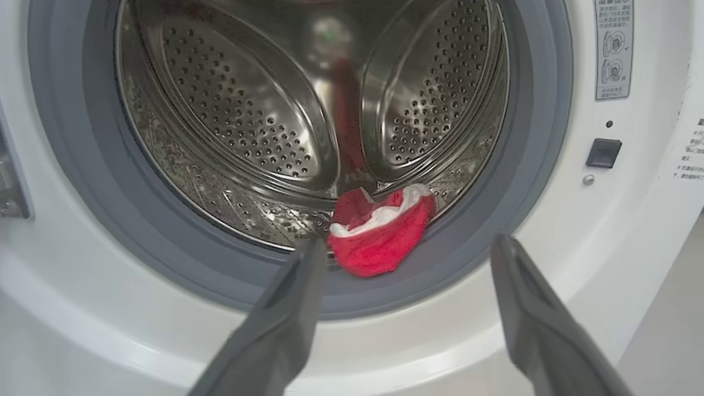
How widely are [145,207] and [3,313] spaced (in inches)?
4.75

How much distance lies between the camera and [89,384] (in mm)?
358

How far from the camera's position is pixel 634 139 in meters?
0.281

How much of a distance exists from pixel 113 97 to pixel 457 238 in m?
0.268

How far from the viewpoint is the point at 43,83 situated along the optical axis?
25.4 centimetres

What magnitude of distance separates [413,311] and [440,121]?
337mm

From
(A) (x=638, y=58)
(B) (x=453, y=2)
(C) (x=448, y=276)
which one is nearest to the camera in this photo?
(A) (x=638, y=58)

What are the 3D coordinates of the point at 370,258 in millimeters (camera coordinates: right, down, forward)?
(17, 52, 364)

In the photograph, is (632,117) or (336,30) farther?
(336,30)

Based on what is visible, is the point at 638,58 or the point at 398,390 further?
the point at 398,390

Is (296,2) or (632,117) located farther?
(296,2)

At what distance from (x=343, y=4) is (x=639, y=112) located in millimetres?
402

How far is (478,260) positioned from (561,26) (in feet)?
0.599

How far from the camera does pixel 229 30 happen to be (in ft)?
1.872

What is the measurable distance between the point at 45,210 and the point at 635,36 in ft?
1.312

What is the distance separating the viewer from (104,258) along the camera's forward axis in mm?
320

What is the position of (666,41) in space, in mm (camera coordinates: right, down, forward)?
(200, -100, 241)

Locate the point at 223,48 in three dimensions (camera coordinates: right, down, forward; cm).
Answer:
(-17.0, -20.1, 58.3)

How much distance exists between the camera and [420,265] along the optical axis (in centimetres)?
34.9

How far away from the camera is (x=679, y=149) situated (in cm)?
26.8

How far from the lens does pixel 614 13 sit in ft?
0.783

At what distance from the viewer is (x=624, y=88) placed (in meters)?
0.264

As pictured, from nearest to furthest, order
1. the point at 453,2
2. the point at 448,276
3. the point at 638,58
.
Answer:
the point at 638,58 → the point at 448,276 → the point at 453,2
